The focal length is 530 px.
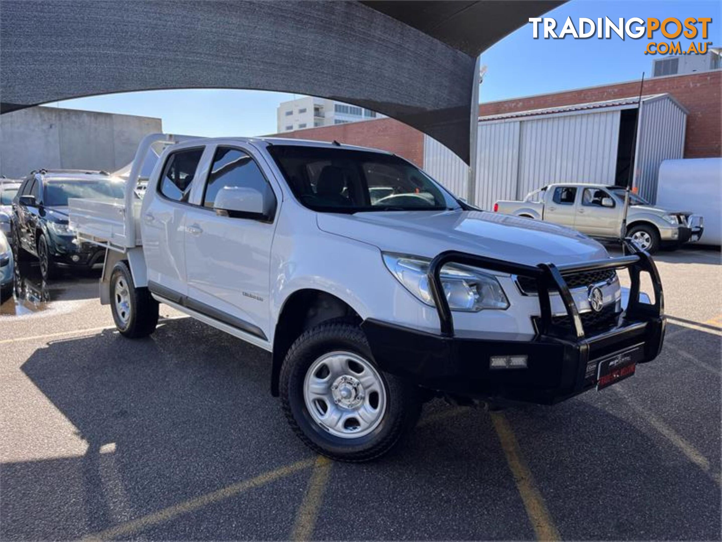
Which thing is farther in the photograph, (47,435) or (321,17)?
(321,17)

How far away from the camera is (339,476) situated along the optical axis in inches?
118

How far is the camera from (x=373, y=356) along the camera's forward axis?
279 cm

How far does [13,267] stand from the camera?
685 cm

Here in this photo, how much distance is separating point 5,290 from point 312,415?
539 centimetres

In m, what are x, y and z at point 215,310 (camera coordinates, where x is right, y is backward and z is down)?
(-1.14, -4.13, 0.31)

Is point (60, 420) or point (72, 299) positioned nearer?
point (60, 420)

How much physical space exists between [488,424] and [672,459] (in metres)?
1.12

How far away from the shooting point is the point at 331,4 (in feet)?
24.8

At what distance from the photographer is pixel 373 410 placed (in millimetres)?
3041

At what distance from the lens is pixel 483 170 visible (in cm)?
1886

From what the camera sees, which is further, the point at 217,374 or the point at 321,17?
the point at 321,17

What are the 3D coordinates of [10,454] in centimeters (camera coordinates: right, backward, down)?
(-212, -319, 111)

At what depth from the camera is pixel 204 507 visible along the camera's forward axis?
2699 mm

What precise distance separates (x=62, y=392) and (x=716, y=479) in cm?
448

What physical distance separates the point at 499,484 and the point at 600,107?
15.2 metres

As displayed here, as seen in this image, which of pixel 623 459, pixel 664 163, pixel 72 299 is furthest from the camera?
pixel 664 163

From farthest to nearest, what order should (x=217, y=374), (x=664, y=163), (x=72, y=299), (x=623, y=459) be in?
(x=664, y=163) → (x=72, y=299) → (x=217, y=374) → (x=623, y=459)

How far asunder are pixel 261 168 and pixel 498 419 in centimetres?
249

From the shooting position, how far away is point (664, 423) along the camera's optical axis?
3.68m

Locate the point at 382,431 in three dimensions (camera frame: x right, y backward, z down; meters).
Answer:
(0.12, -2.92, 0.89)

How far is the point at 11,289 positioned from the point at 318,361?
5552 millimetres

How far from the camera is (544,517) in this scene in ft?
8.68
